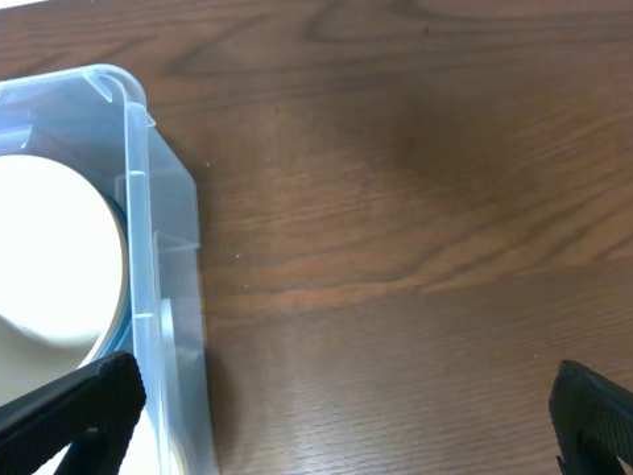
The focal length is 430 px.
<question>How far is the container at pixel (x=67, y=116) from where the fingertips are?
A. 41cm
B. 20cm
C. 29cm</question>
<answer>C</answer>
